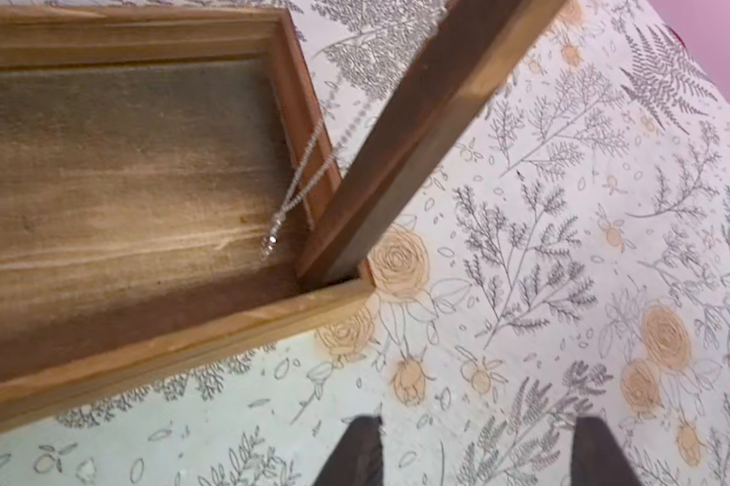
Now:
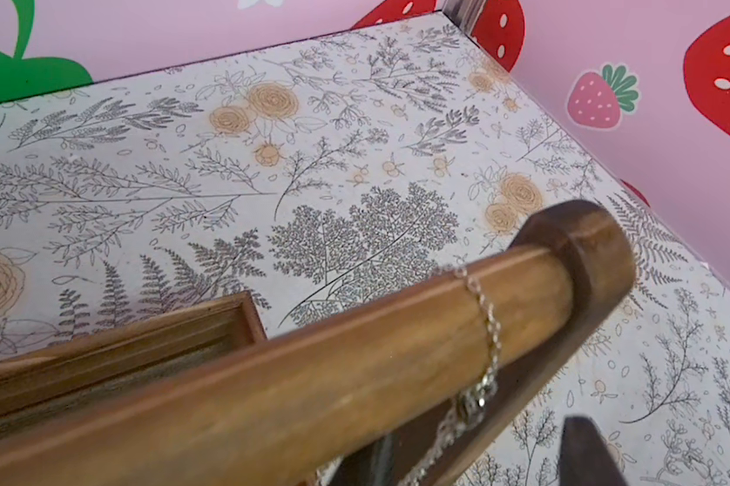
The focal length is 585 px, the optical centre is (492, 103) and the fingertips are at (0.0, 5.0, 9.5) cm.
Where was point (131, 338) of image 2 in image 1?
[175, 20]
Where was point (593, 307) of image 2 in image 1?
out of view
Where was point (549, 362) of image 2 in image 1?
out of view
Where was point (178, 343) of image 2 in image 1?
[217, 44]
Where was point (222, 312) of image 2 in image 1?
[261, 22]
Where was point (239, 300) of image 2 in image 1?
[278, 14]
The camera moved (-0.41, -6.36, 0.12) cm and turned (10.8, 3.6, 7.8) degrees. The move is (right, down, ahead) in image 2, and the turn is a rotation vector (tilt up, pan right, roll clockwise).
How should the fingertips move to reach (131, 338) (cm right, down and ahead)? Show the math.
In image 1: (175, 20)
Lens distortion: small, but non-square pixels can throw off triangulation
Estimated depth ≈ 27.5 cm
Right of the camera ≈ -16.9 cm
Down from the camera ≈ 10.3 cm
Offset = (right, down, depth) - fingertips = (-16.9, 10.3, 27.5) - (0.0, 5.0, 9.5) = (-16.9, 5.3, 18.0) cm
Between the fingers? no
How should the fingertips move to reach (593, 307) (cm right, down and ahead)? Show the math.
In image 1: out of view, so can't triangulate
Estimated depth ≈ 11.7 cm
Right of the camera ≈ 2.0 cm
Down from the camera ≈ 3.8 cm
Offset = (right, down, depth) - fingertips = (2.0, 3.8, 11.7) - (0.0, 5.0, 9.5) = (2.0, -1.2, 2.2) cm
Between the fingers? no
